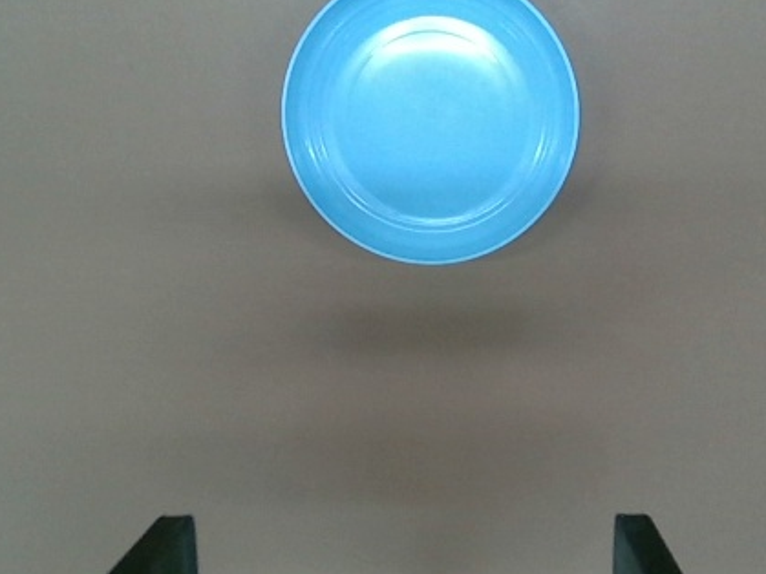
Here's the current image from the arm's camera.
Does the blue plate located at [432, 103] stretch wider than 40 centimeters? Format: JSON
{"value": false}
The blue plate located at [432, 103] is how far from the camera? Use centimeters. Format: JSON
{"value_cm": 49}
